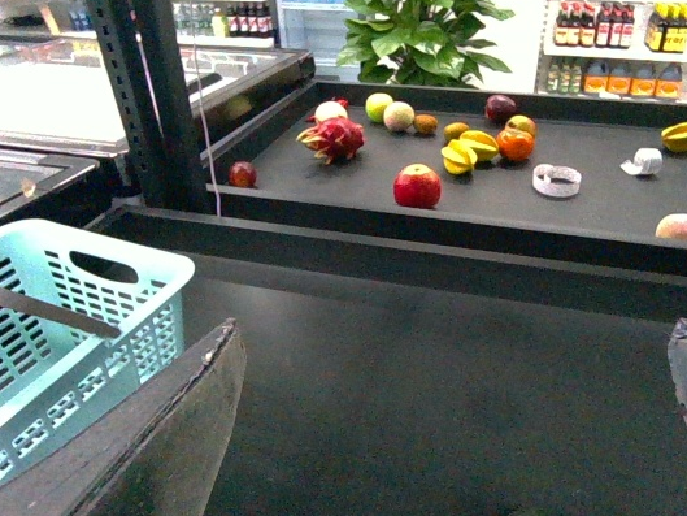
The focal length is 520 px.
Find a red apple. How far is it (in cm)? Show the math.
Pixel: (416, 186)
Edge pixels: (394, 186), (440, 186)
Span in the image = 440 − 394 = 46 px
Physical span ≈ 9.2 cm
Depth = focal length × physical span / span in the image = 520 × 9.2 / 46 = 104.0 cm
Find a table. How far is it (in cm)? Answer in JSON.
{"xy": [442, 391], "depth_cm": 63.9}
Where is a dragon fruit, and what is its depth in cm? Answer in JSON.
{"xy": [334, 139], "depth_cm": 121.3}
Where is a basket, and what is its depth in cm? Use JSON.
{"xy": [148, 339], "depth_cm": 53.7}
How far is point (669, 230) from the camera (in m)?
0.871
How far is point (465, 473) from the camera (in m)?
0.549
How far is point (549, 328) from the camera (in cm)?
72.9
